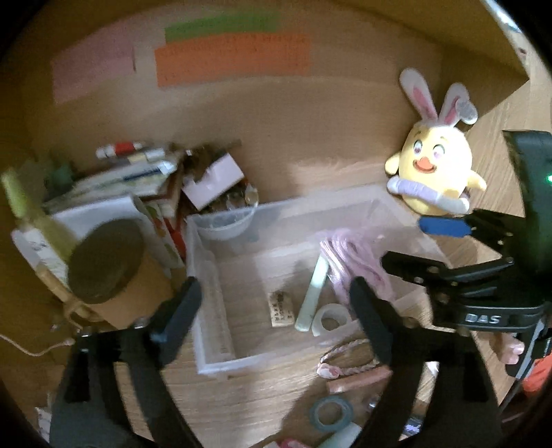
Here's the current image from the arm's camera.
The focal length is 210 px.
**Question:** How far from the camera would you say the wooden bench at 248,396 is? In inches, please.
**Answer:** approximately 5.9 in

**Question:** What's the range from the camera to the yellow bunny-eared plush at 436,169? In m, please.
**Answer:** approximately 0.270 m

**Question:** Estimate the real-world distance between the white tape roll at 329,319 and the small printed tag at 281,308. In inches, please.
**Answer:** approximately 2.0 in

